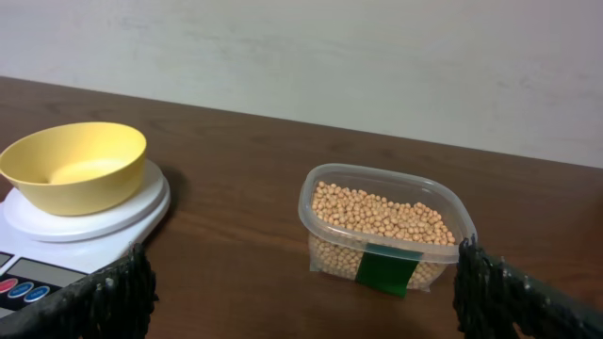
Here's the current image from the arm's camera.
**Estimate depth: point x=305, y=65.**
55.4 centimeters or so.

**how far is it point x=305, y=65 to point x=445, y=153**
Estimated: 29.4 centimeters.

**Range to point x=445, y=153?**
That's 53.6 centimeters.

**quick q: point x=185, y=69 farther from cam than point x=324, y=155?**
Yes

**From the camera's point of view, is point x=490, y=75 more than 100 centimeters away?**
No

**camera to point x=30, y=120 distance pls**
52.2 centimeters.

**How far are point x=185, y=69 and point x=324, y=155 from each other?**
32.5 centimeters or so.

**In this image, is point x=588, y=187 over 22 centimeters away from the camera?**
Yes

